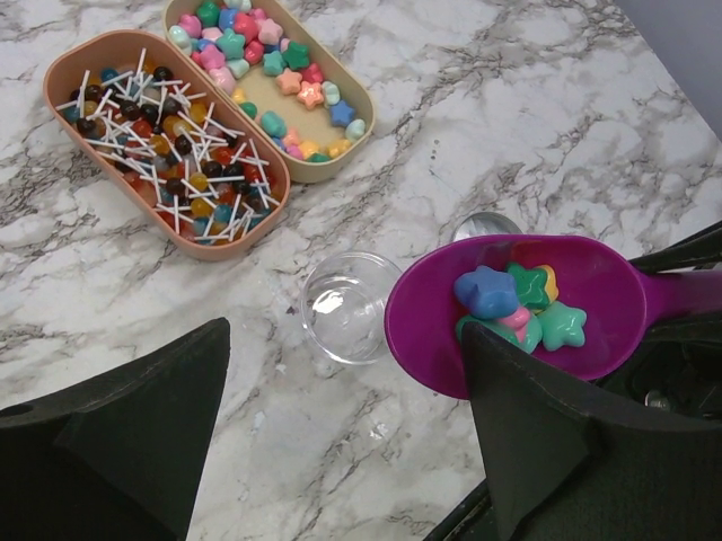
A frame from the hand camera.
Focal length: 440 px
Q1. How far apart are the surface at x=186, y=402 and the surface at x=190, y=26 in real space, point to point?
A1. approximately 0.372m

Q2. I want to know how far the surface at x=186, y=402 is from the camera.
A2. approximately 0.113m

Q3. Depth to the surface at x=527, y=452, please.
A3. approximately 0.091m

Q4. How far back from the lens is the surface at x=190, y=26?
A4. approximately 0.373m

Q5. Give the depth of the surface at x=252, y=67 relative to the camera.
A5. approximately 0.400m

